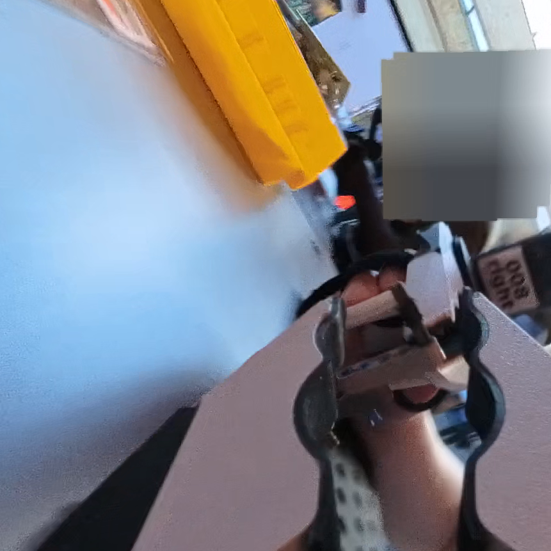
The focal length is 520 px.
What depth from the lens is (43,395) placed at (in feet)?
0.556

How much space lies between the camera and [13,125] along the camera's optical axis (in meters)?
0.239

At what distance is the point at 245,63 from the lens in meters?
0.602

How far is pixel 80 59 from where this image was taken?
340 millimetres

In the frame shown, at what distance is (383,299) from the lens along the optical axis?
21.2 cm

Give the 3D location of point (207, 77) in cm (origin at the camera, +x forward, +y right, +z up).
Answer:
(62.0, -5.5, 20.2)

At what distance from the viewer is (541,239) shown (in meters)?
0.278

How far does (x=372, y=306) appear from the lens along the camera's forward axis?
0.698ft

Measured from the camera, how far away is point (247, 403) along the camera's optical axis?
0.097 meters

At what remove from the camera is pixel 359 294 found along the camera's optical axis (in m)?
0.249

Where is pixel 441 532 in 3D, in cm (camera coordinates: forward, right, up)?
(38.9, 14.0, -21.8)
